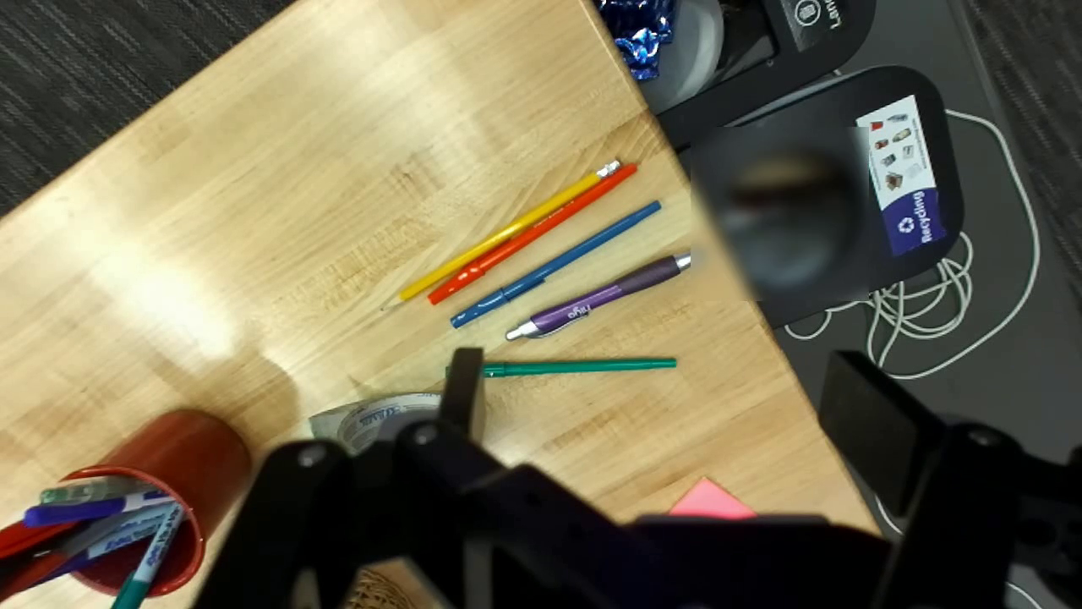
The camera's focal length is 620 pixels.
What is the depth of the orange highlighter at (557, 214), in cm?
38.5
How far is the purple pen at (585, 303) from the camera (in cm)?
39.2
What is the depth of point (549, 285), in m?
0.40
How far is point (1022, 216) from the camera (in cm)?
139.6
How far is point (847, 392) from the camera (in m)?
0.15
